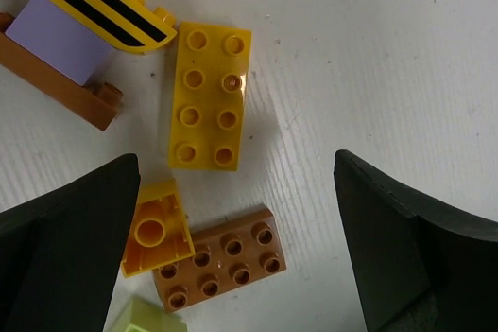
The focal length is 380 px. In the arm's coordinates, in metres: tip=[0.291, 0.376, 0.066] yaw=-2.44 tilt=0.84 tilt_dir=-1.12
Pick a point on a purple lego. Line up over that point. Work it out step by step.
Purple lego: pixel (44, 29)
Spot straight below the gripper: (228, 154)
Offset right in the image ~ -0.069 m
Offset up in the image ~ 0.050 m
Image right, in the arm's axes = (cos(yaw), sin(yaw)) = (cos(-2.44), sin(-2.44)) = (-0.764, -0.645)
Image up, in the arm's axes = (-sin(yaw), cos(yaw)) = (0.645, -0.764)
Move = offset right * image right + offset up * image up = -0.069 * (-0.764, -0.645) + 0.050 * (0.645, -0.764) = (0.085, 0.006) m
Target = tip + move = (0.291, 0.376) + (0.085, 0.006) = (0.376, 0.382) m
Length of the move = sqrt(0.085**2 + 0.006**2) = 0.085 m
Lined up to begin with (within 0.02 m)? 0.085 >= 0.02, so no
